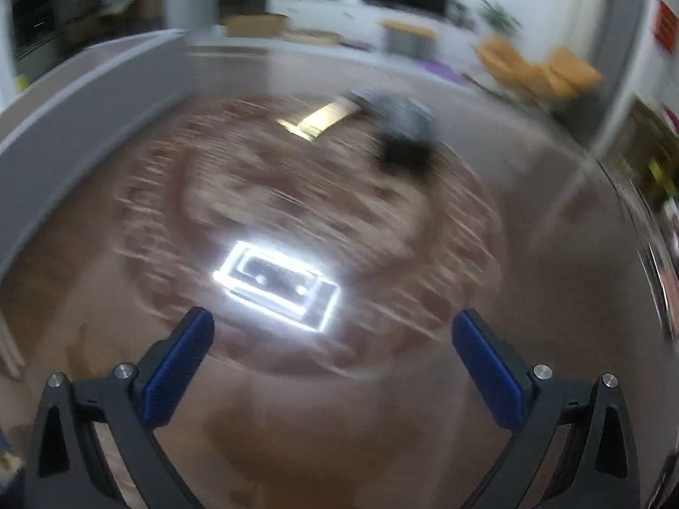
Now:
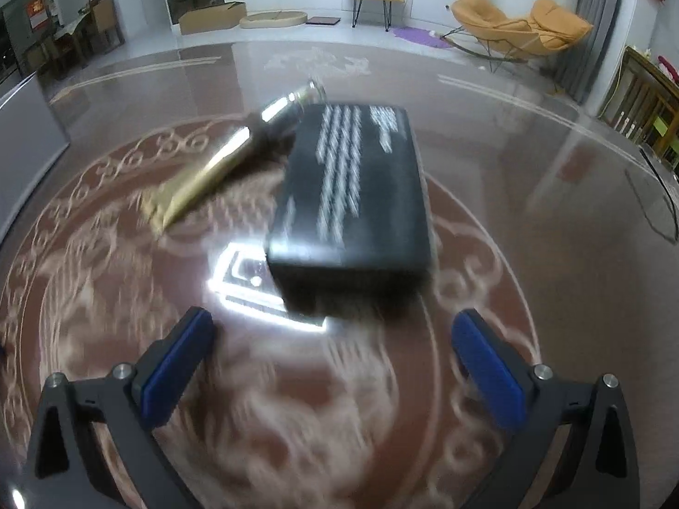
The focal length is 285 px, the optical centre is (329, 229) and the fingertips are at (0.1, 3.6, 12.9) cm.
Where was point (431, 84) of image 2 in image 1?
[450, 115]
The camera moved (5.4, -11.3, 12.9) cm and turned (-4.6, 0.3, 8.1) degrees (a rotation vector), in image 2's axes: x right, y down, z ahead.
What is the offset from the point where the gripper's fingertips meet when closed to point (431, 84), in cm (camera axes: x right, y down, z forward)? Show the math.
In image 1: (450, 115)
Lens distortion: too large to triangulate
Depth by eye ≈ 23.9 cm
Right of the camera ≈ 9.9 cm
Down from the camera ≈ -14.1 cm
Offset = (right, down, depth) - fingertips = (9.9, -14.1, 23.9) - (0.1, 3.6, 12.9) = (9.8, -17.7, 11.0) cm
Between the fingers? no
